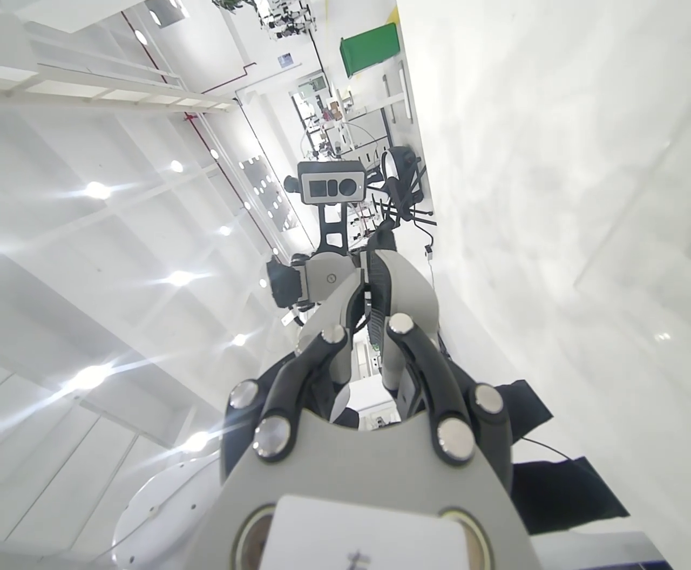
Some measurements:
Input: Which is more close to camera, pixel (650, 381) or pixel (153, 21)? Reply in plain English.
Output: Pixel (650, 381) sits closer.
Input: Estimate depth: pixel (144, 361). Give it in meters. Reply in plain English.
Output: I'd say 4.21 m.
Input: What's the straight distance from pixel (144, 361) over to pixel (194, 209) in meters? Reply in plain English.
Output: About 3.23 m, straight-line.
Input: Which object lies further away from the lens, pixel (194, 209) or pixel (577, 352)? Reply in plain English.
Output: Pixel (194, 209).
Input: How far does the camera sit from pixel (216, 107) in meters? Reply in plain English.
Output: Its depth is about 6.44 m.
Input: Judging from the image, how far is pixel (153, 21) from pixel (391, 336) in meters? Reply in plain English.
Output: roughly 8.58 m
